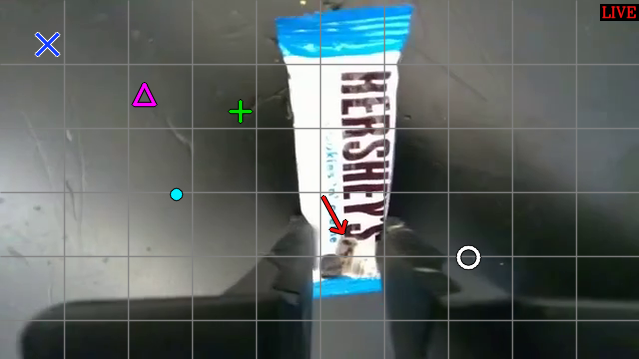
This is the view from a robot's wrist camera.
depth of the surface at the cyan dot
In camera coordinates, the surface at the cyan dot has a depth of 10.1 cm.
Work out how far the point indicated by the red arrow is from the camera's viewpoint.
The point indicated by the red arrow appears at a camera distance of 9.8 cm.
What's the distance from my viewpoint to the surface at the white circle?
In camera coordinates, the surface at the white circle has a depth of 10.3 cm.
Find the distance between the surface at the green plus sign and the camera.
The depth at the surface at the green plus sign is 9.2 cm.
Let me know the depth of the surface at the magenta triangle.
Looking through the camera, the surface at the magenta triangle is about 9.2 cm away.
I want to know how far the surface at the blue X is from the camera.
The depth of the surface at the blue X is 8.9 cm.
